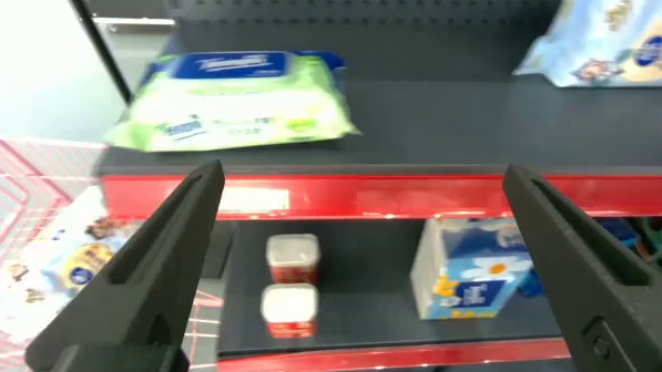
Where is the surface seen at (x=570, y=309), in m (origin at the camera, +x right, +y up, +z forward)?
(0.060, -0.031, 0.090)

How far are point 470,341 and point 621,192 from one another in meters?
0.407

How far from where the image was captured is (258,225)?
2.586 ft

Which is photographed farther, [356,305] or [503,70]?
[356,305]

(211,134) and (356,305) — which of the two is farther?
(356,305)

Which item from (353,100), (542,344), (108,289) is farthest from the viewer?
(542,344)

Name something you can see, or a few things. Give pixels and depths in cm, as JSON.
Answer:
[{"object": "blue-white box", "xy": [472, 271], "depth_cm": 53.2}]

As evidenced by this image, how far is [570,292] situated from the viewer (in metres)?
0.090

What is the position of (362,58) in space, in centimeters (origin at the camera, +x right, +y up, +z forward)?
(3.8, 15.6, 44.9)

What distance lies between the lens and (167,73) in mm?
304

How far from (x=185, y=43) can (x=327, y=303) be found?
0.479 metres

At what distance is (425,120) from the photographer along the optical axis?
1.195ft

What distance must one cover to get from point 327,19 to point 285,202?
31.9 cm

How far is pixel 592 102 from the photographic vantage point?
1.294 feet

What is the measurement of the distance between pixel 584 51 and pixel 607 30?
25mm

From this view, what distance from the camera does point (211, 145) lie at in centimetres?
31.5

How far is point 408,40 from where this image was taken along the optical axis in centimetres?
48.4

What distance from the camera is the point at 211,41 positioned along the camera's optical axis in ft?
1.556
